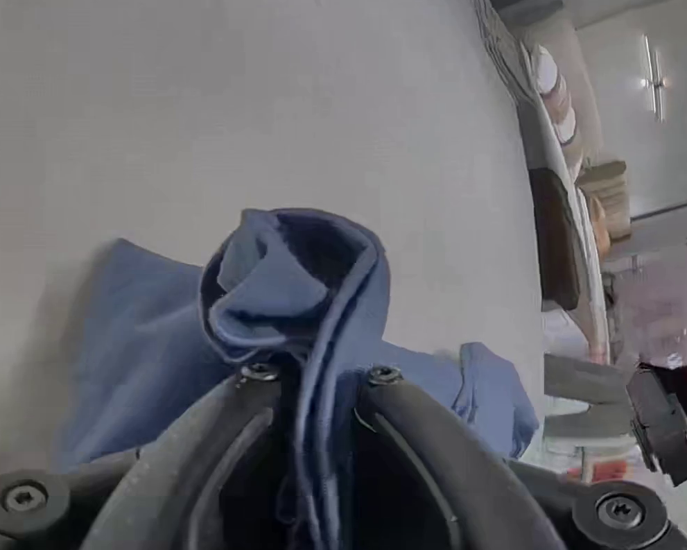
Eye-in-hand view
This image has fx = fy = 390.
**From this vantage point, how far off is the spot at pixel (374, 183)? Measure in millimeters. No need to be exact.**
364 mm

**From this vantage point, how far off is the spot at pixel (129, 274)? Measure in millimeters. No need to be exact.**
166 mm

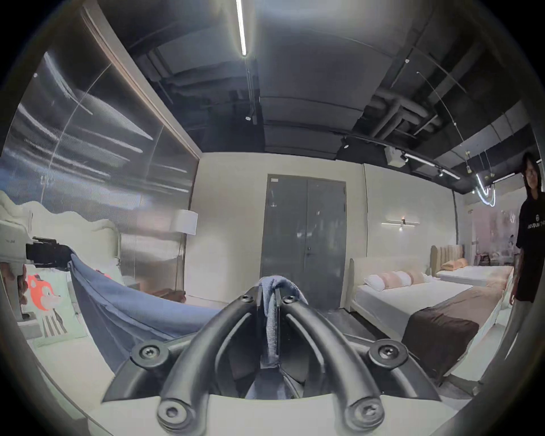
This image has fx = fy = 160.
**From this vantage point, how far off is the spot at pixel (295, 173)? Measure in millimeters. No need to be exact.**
2790 mm

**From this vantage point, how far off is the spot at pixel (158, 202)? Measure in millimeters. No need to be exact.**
1824 mm

